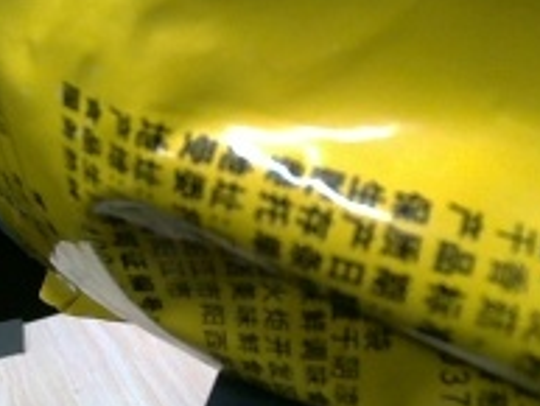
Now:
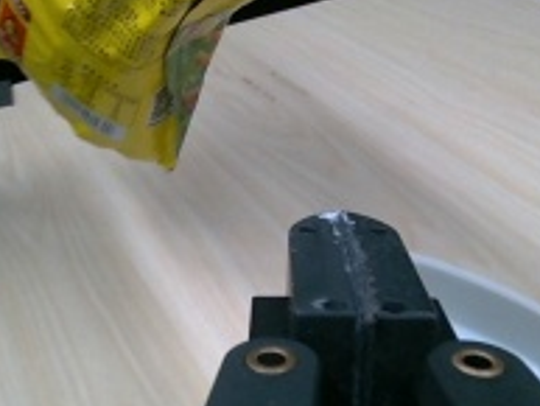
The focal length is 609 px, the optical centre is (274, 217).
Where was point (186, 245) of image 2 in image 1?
out of view
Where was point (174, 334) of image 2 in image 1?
out of view
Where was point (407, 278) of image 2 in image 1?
on the gripper
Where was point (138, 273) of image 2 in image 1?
out of view
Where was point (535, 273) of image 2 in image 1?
out of view
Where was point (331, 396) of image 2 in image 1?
on the gripper
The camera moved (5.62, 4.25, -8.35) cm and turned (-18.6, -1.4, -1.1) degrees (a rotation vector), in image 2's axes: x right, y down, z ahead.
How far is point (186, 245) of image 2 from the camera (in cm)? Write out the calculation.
In image 1: out of view, so can't triangulate
Depth ~ 33.9 cm
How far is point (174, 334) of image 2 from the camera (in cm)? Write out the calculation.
In image 1: out of view, so can't triangulate
Depth ~ 28.9 cm
